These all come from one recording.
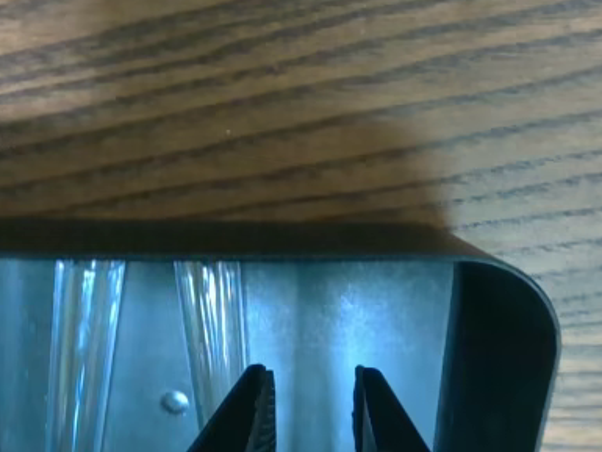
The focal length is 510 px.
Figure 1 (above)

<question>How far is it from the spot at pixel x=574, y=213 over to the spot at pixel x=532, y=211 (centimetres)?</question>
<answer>1.2 cm</answer>
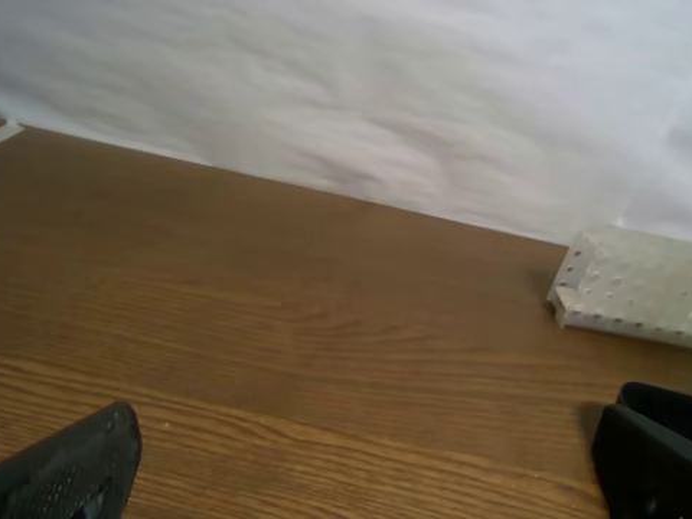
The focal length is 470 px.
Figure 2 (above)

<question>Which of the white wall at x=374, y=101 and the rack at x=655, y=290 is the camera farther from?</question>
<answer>The white wall</answer>
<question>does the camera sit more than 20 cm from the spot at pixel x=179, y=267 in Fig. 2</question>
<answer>Yes</answer>
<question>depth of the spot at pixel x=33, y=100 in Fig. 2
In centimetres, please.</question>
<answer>64.9 cm</answer>
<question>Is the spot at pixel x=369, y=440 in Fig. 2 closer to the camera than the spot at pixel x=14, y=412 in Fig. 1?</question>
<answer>No</answer>
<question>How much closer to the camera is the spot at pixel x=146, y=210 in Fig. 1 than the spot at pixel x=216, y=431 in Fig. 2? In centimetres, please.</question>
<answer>15.3 cm</answer>
